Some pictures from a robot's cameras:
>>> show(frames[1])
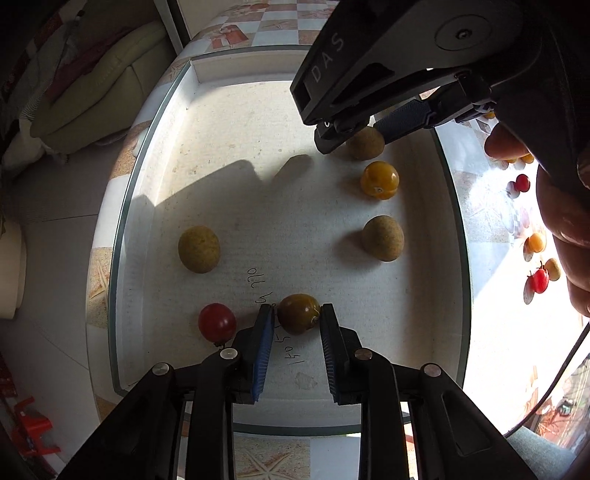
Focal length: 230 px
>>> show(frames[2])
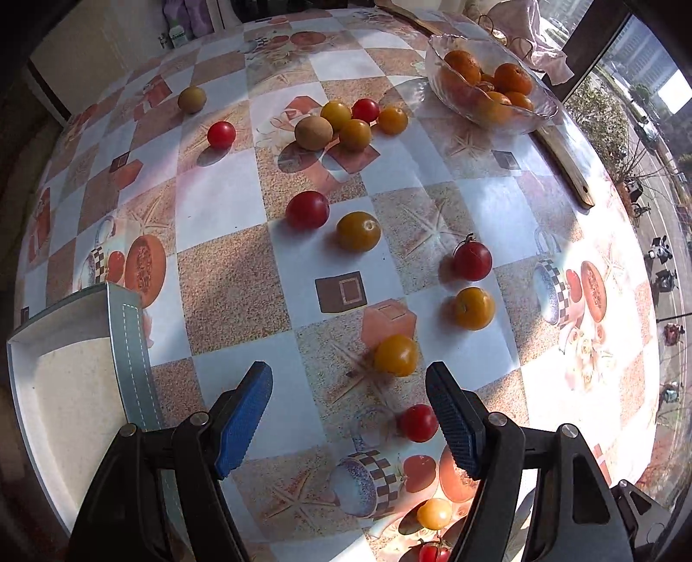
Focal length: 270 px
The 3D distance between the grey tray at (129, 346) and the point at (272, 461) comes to 105 millimeters.
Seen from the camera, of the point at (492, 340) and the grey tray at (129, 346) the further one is the point at (492, 340).
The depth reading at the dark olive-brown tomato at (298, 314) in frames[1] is 114 millimeters.
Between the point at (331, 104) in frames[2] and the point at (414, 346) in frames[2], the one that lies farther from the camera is the point at (331, 104) in frames[2].
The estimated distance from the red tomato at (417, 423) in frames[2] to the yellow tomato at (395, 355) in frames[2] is 37 millimeters.
